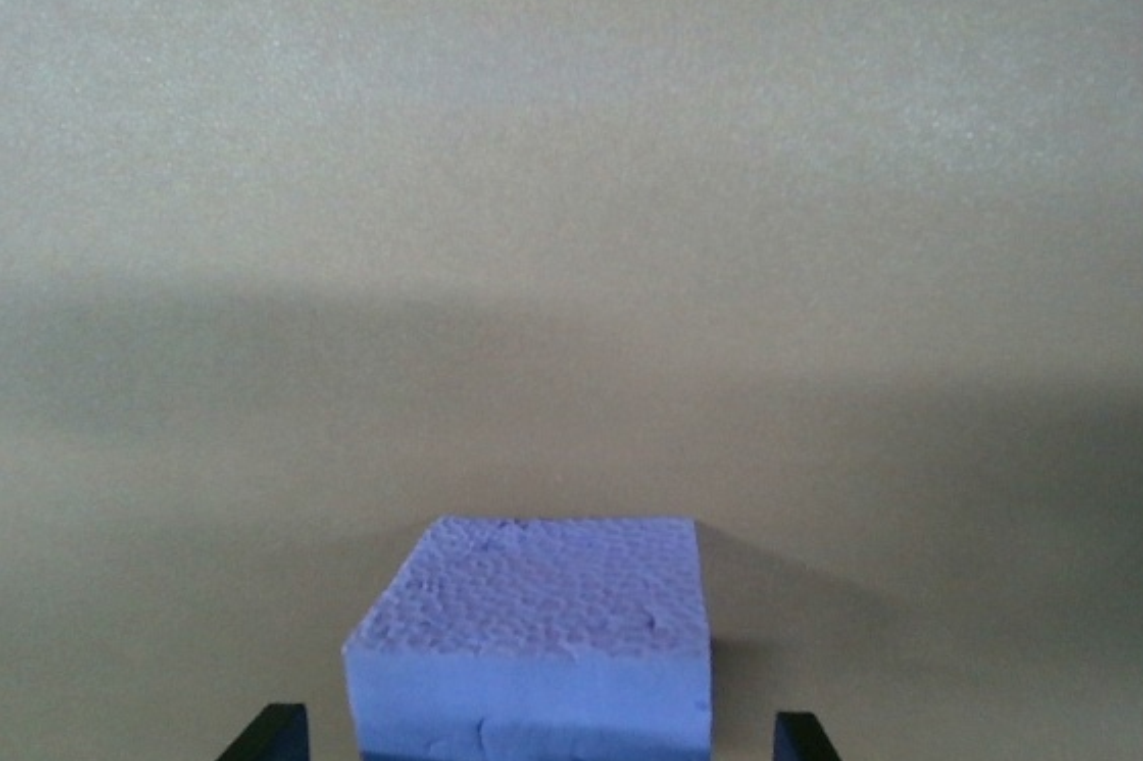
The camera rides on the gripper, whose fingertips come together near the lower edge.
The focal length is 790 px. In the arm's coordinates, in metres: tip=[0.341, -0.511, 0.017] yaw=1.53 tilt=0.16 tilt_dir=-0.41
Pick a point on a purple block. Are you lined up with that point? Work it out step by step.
Purple block: pixel (533, 741)
Spot straight below the gripper: (542, 750)
Error right in the image ≈ 0.004 m
Error up in the image ≈ 0.025 m
Image right, in the arm's axes = (cos(yaw), sin(yaw)) = (cos(1.53), sin(1.53)) = (0.041, 0.999)
Image up, in the arm's axes = (-sin(yaw), cos(yaw)) = (-0.999, 0.041)
Move = error right × image right + error up × image up = 0.004 × (0.041, 0.999) + 0.025 × (-0.999, 0.041) = (-0.025, 0.005) m
Target = tip + move = (0.341, -0.511) + (-0.025, 0.005) = (0.316, -0.506) m
Distance to move = √((-0.025)² + 0.005²) = 0.025 m
Lined up (within 0.02 m)? 0.025 ≥ 0.02, so no
